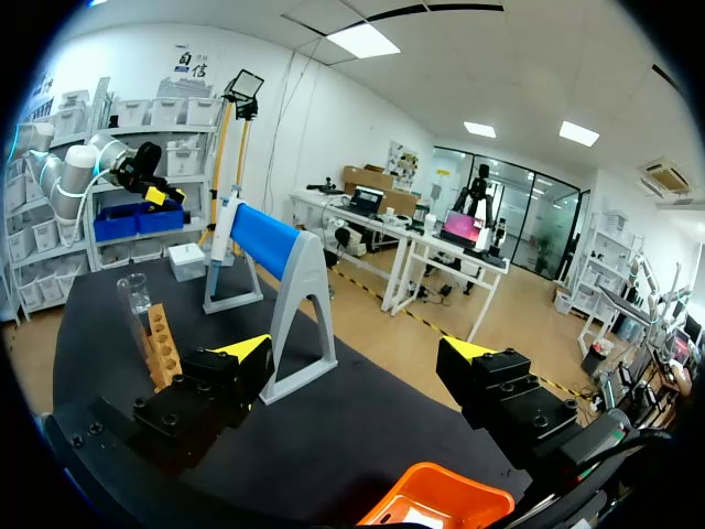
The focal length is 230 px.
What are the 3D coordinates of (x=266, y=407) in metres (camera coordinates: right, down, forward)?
(-0.145, 0.238, 0.294)

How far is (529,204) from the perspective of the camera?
4.08 meters

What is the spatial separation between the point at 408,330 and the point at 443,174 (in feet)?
15.72

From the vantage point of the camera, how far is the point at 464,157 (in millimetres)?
4940

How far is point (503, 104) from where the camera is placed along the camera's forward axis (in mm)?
2182

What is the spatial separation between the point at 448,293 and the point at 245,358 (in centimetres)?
279.0

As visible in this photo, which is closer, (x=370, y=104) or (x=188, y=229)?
(x=188, y=229)

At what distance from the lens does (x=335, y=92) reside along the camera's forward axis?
268.1cm

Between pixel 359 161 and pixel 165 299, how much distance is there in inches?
142.51

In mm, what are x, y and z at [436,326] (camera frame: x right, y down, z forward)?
(713, 617, 1937)

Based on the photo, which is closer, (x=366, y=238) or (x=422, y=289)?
(x=422, y=289)

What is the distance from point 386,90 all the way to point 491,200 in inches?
94.24

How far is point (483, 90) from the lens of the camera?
209.0cm

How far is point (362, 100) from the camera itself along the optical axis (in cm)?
309.6

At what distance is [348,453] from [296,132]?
3.06 metres

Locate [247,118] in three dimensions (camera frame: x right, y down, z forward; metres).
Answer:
(-0.991, -1.257, 1.655)

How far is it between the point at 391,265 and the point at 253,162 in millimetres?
2213

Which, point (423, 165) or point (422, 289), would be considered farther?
point (423, 165)

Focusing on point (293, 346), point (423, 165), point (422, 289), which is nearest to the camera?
point (293, 346)

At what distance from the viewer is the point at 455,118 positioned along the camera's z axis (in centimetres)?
349.6

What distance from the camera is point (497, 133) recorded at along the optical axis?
341.6cm

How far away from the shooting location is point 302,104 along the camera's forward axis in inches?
95.12

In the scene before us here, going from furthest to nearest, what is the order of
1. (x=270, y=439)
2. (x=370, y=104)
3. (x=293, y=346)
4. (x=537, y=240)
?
(x=537, y=240) → (x=370, y=104) → (x=293, y=346) → (x=270, y=439)
